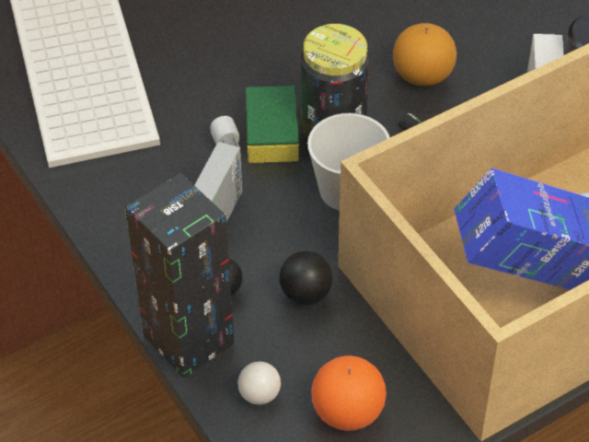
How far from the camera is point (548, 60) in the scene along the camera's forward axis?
1.699 meters

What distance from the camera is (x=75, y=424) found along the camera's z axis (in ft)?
8.472

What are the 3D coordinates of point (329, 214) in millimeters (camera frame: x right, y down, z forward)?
(39, -8, 1677)

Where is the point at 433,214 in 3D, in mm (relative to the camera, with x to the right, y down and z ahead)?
(151, -8, 1642)

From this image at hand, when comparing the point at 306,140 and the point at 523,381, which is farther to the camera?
the point at 306,140

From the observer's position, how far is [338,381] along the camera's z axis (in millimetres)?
1456

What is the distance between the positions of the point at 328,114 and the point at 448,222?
180 millimetres

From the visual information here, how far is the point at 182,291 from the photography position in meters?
1.434

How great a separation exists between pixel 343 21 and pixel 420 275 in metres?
0.528

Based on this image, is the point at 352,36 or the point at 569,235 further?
the point at 352,36

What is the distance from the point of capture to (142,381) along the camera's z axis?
263.7cm

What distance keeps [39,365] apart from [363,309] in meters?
1.201

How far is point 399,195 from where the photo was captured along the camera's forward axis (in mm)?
1580

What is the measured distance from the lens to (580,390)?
1.526 metres

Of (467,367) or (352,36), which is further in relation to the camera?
(352,36)

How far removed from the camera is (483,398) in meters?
1.438

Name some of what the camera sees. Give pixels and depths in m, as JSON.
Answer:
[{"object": "jar", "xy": [332, 75], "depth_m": 1.631}, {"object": "ball", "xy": [259, 383], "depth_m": 1.487}]

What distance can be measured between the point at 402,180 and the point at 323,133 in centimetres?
14.3
